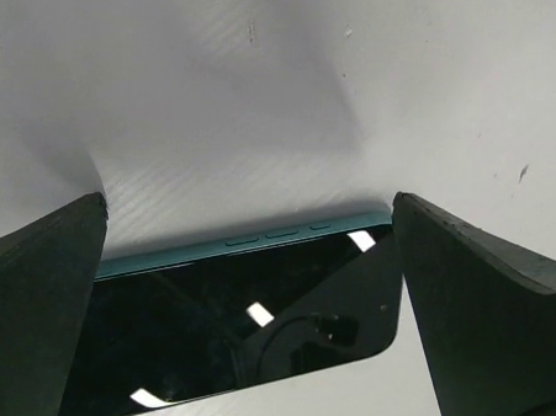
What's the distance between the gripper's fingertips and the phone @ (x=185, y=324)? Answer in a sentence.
The gap is 6 cm.
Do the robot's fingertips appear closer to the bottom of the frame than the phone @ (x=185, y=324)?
No.
